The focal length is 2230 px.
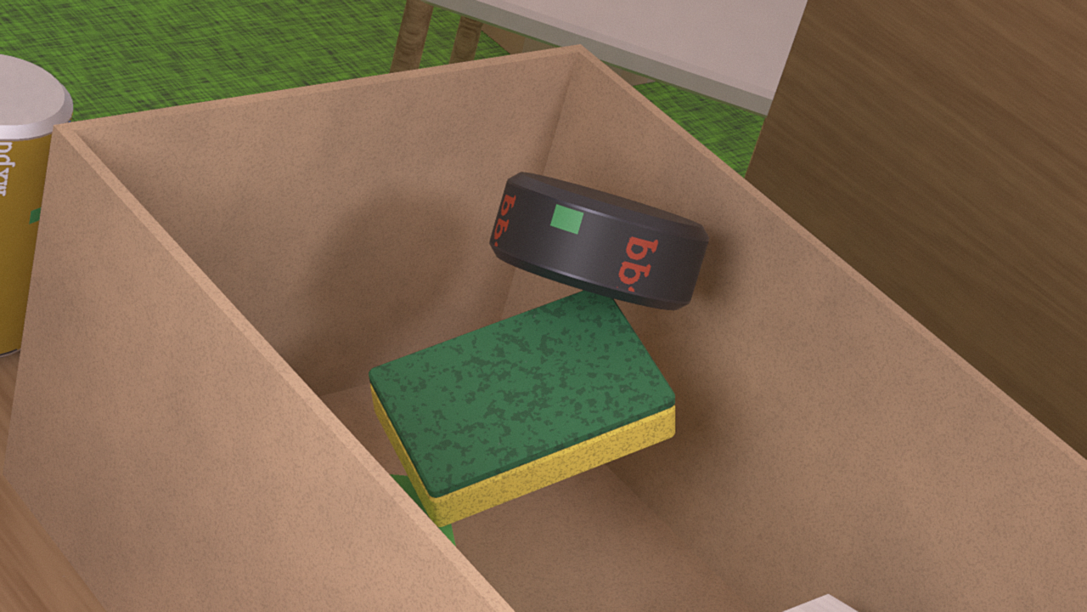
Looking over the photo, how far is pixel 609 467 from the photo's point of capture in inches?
40.22

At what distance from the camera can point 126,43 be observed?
9.417 ft

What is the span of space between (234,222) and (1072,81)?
1.887 ft

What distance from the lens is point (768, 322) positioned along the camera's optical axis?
923mm

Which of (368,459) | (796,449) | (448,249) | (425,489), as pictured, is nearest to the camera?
(368,459)

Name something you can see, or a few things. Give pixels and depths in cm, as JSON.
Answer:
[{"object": "sponge", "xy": [521, 405], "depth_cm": 86.9}]

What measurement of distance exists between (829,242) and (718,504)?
510 mm

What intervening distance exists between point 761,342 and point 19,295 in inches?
12.56

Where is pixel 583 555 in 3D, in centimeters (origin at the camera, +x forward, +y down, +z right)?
(96.7, 10.8, 1.7)

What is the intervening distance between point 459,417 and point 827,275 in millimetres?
158

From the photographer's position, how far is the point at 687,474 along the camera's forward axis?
981 millimetres

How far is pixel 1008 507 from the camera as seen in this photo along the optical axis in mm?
843

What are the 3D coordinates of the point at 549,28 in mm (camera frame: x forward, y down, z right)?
(2189, -272, 6)

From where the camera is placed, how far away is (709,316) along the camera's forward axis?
0.95 m

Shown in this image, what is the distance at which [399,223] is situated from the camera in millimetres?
976

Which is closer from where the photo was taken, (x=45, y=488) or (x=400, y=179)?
(x=45, y=488)

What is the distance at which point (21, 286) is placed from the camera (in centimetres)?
96.1

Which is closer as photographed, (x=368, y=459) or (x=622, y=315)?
(x=368, y=459)
